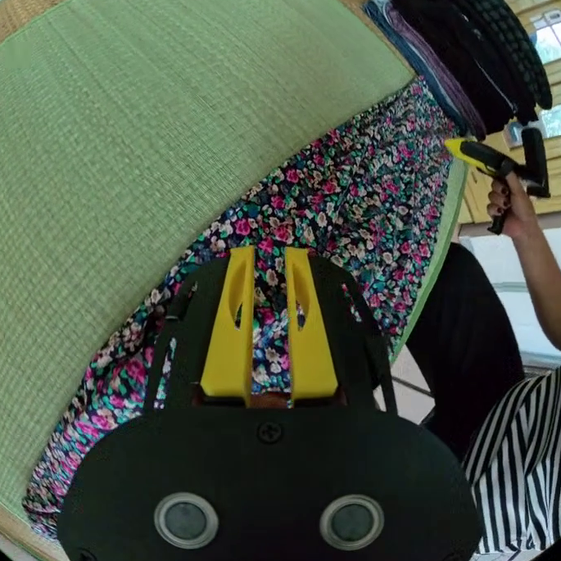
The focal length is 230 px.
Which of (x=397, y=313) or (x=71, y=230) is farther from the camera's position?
(x=397, y=313)

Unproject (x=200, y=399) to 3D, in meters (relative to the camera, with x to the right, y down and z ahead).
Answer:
(-0.024, 0.036, 0.063)

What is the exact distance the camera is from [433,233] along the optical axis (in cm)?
29.8

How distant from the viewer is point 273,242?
0.207 meters

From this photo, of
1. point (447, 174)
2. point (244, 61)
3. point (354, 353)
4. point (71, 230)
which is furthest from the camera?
point (447, 174)

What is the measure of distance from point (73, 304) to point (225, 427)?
0.576ft

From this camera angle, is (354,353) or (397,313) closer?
(354,353)

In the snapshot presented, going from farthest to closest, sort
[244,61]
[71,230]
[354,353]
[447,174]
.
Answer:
[447,174]
[244,61]
[71,230]
[354,353]

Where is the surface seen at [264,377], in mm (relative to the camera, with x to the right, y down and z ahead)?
(-14, 93, 211)

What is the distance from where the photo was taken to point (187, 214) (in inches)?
7.02

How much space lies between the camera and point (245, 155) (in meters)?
0.197

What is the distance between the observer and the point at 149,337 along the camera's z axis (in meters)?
0.171

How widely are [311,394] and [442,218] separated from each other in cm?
38.7

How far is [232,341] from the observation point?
0.077 m

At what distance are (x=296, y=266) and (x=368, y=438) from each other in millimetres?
77

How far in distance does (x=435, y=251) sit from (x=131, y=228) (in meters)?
0.382

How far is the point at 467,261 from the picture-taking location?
1.104 ft

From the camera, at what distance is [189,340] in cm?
7.5

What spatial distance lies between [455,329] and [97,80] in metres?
0.590

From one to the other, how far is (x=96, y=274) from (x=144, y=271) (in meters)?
0.041

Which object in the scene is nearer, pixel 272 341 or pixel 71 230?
pixel 71 230

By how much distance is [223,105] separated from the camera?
0.605 ft

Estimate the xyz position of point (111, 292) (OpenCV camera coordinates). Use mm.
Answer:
(-133, 12, 154)
